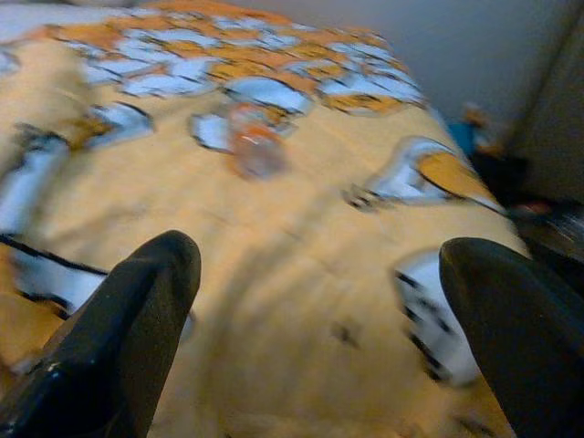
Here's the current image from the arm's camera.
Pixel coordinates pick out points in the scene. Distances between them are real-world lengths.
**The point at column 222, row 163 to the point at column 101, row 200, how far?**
Roughly 12.5 cm.

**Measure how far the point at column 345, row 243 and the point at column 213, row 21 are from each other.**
Roughly 103.2 cm.

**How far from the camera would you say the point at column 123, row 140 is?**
Roughly 42.7 cm.

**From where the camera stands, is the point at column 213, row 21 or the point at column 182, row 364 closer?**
The point at column 182, row 364.

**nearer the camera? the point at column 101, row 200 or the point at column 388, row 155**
The point at column 101, row 200.

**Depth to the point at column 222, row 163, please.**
Roughly 40.2 cm.

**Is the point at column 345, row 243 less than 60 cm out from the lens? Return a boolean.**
True

